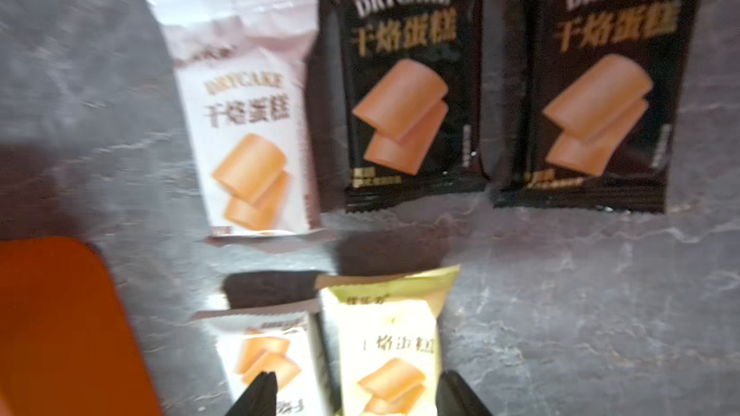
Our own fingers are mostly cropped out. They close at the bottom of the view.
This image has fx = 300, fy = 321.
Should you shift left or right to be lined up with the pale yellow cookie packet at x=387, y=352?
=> Right
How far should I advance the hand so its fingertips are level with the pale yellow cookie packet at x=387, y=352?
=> 2.7 cm
